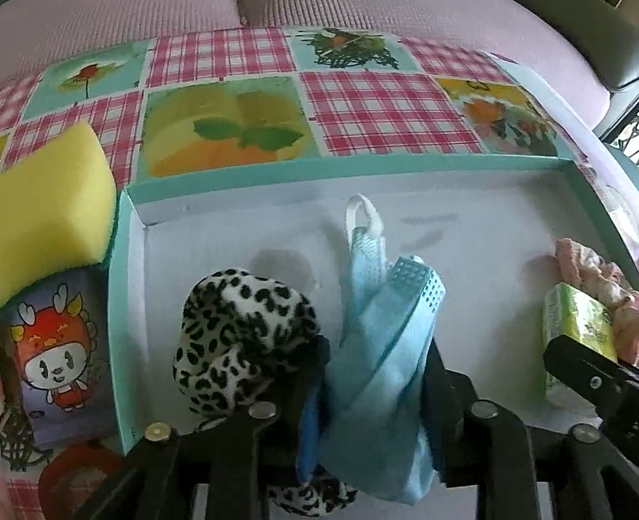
Tell me the distance from the viewpoint to the spot at (310, 278).
16 cm
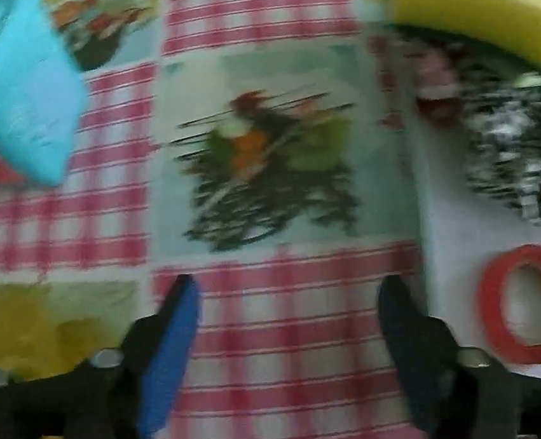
Tell me the distance from the viewpoint to the spot at (400, 252).
17 cm
